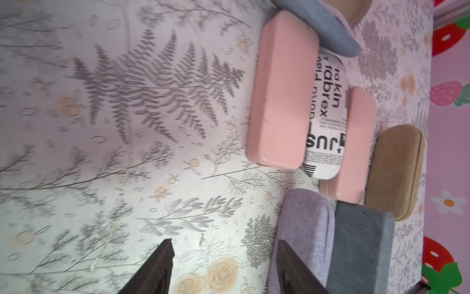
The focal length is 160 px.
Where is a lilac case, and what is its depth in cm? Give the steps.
Position in the image: (304, 224)
Edges: (275, 239), (332, 249)
Size in the image = sqrt((332 - 275)**2 + (249 - 239)**2) = 58 px
Real size ~ 6.4 cm
Distance = focal length * real size / size in the image = 160 * 6.4 / 58 = 17.7 cm
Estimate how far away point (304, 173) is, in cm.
24.4
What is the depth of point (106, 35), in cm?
13.9
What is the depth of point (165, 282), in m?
0.082
